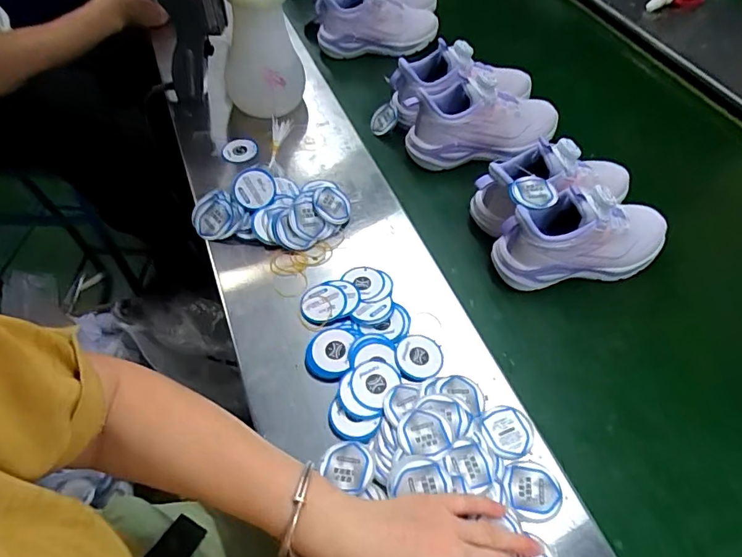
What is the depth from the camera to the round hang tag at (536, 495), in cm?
41.0
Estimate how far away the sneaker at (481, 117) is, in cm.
66.8
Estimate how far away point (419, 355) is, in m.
0.485
